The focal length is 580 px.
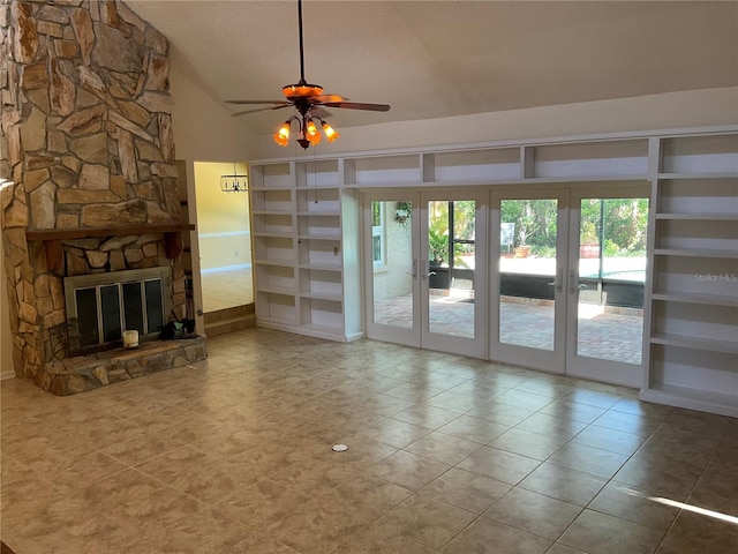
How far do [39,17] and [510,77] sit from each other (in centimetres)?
439

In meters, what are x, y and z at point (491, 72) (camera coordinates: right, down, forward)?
(1.12, -1.87, 5.34)

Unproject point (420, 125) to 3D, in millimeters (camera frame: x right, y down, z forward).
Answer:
(569, -1683, 6484)

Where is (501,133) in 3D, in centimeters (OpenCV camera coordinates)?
(133, -145, 590)

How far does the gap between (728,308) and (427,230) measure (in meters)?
3.10

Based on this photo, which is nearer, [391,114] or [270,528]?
[270,528]

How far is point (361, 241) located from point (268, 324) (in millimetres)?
1904

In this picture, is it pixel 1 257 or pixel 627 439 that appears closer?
pixel 627 439

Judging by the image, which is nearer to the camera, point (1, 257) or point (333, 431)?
point (333, 431)

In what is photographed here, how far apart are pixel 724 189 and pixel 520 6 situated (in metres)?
2.24

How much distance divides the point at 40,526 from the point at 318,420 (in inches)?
82.6

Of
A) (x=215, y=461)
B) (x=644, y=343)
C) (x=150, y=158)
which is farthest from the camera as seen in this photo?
(x=150, y=158)

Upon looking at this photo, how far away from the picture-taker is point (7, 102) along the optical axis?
5539 millimetres

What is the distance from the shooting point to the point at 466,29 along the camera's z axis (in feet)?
16.0

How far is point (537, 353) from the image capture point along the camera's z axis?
6.07 m

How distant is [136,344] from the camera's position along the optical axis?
20.4ft

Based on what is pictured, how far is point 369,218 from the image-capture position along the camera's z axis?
23.8 feet

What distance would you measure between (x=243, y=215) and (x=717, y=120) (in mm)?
9755

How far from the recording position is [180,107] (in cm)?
704

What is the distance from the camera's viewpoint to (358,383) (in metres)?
5.75

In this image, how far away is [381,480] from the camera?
382 cm

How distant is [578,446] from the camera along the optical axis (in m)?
4.28

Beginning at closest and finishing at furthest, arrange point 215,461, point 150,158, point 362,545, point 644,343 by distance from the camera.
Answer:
point 362,545 → point 215,461 → point 644,343 → point 150,158
